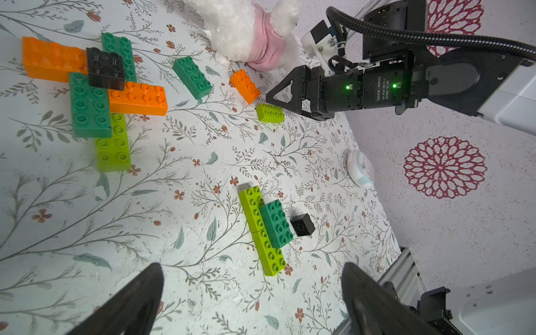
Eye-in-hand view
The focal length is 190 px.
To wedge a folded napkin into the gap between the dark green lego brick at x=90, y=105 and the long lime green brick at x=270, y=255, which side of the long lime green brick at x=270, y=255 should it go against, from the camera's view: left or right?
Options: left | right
left
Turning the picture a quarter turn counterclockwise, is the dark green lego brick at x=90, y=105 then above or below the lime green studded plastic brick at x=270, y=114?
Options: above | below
below
